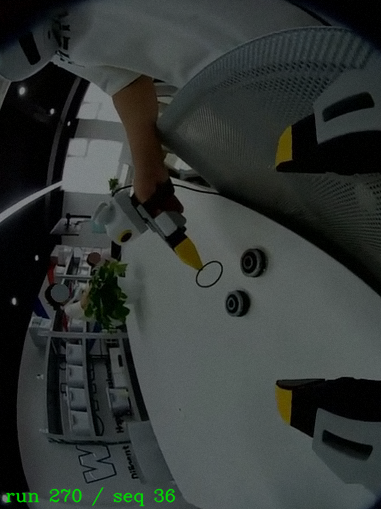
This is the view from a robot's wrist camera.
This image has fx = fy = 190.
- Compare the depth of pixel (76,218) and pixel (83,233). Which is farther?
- pixel (83,233)
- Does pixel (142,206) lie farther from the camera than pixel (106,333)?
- nope
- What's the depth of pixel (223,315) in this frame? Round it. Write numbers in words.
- one foot
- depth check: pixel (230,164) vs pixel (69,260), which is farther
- pixel (69,260)
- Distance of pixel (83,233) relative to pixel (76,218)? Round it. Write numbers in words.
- twelve feet
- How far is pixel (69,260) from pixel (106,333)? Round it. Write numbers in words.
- eight feet
